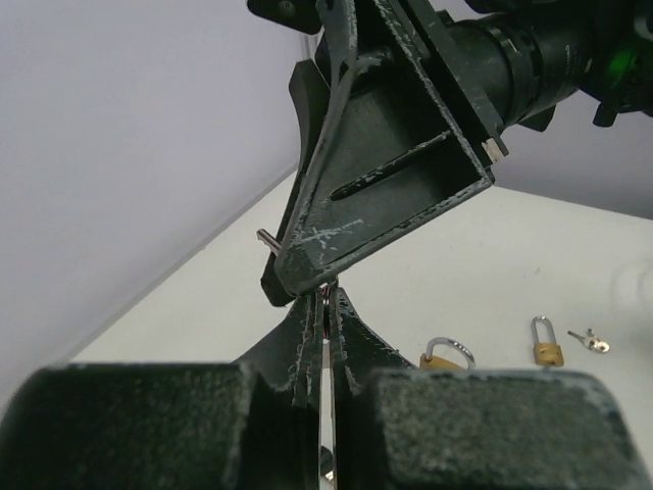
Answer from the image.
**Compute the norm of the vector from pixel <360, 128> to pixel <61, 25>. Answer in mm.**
~532 millimetres

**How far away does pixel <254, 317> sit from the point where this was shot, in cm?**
~60 centimetres

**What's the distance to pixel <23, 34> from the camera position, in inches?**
~18 inches

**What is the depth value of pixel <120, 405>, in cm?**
~3 centimetres

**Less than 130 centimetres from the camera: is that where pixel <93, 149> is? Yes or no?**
yes

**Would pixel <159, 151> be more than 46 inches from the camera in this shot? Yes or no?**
no

